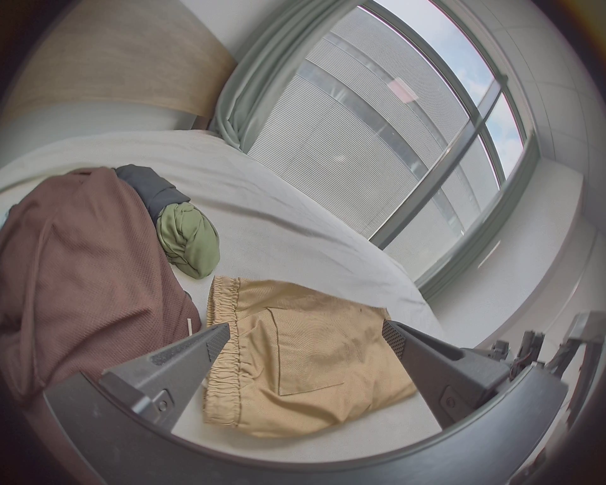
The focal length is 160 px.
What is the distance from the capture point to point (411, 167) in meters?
1.138

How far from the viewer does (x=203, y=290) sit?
20.2 cm

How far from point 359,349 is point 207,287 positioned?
0.281 m

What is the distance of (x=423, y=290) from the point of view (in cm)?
148.0

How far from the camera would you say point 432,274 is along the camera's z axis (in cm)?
139.9

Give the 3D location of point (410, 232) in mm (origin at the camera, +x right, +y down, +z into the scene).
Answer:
(970, -94, 1314)

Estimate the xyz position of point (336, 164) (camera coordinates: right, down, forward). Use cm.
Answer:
(24.9, -57.7, 112.7)

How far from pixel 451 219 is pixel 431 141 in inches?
29.84

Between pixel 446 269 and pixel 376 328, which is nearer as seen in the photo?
pixel 376 328

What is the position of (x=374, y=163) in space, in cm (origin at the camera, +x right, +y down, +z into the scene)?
(55.6, -61.0, 112.7)

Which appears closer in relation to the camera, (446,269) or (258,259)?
(258,259)

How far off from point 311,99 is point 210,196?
1.056 metres

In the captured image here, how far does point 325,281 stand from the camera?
408 mm

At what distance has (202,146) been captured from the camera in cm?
57.4

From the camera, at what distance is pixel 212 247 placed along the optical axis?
22.9 cm

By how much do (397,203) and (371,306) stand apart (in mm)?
1213

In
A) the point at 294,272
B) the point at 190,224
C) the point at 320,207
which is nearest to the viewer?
the point at 190,224

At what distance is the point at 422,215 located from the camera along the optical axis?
4.044 feet

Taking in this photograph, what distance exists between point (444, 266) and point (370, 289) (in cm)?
145.1

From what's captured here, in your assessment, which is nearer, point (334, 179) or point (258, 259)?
point (258, 259)

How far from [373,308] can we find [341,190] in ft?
3.293

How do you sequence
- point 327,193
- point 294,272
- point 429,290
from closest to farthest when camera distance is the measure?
point 294,272 < point 327,193 < point 429,290

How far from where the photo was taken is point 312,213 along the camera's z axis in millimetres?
835
